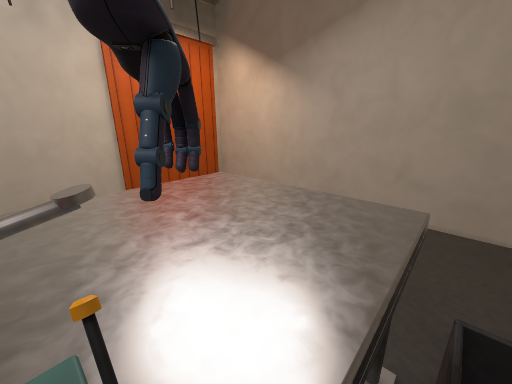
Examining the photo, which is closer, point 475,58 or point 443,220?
point 475,58

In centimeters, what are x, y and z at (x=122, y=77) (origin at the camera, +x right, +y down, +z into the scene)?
(-186.2, -159.7, 320.1)

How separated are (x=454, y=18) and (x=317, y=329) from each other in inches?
122.41

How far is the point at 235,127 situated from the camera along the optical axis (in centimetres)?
439.9

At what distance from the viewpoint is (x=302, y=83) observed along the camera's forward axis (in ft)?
10.815

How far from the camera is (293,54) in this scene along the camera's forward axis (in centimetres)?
329.4

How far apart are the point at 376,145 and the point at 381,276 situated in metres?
2.728

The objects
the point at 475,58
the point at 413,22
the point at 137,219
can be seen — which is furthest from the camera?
the point at 413,22

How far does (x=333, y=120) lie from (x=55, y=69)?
3.493 m

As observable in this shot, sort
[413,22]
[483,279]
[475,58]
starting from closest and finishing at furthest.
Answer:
[483,279]
[475,58]
[413,22]

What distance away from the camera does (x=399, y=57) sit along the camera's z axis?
2.487 meters

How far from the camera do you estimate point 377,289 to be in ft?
1.507

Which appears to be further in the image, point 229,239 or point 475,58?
point 475,58

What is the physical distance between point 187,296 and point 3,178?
11.396 ft

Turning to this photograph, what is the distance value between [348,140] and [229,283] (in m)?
2.988

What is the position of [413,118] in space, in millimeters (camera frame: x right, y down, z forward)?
(1729, -807, 2519)

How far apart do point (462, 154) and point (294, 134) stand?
2008mm

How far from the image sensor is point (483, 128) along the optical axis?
2175 millimetres

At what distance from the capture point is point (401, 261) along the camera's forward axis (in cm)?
55.2

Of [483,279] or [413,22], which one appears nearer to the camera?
[483,279]

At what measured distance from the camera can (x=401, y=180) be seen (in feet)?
8.935

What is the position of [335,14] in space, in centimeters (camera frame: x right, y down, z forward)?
(97.6, -217.9, 281.7)

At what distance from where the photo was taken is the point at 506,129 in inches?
81.86
